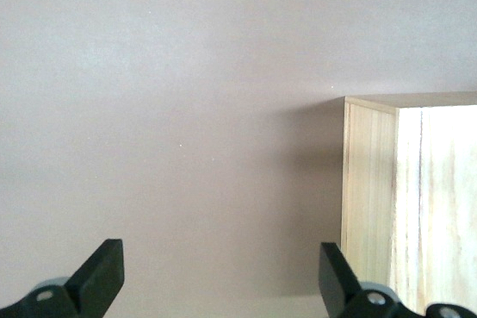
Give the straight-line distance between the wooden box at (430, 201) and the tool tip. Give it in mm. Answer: 371
